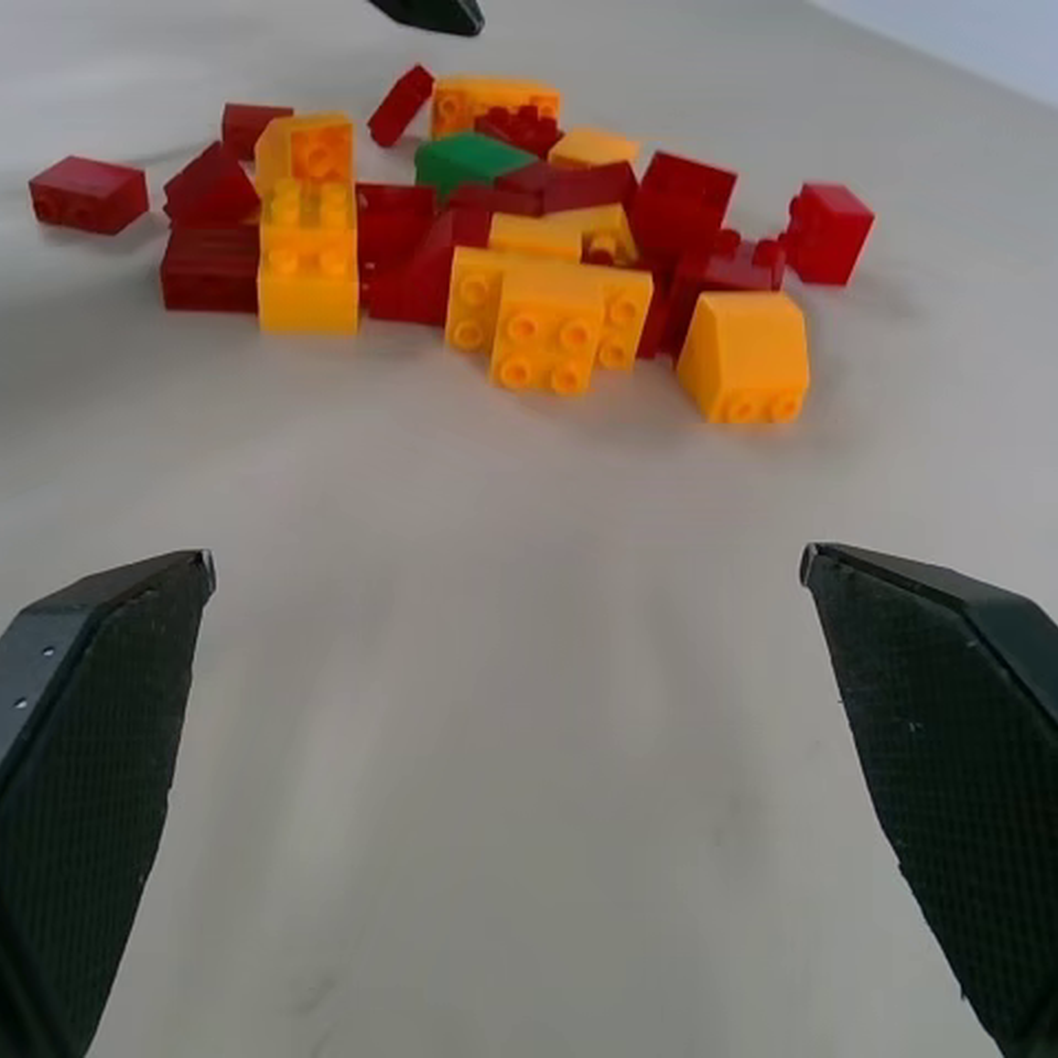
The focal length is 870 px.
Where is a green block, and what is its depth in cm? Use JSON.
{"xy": [474, 162], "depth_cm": 32.2}
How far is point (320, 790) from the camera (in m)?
0.160
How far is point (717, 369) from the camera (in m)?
0.259
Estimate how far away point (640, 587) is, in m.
0.207
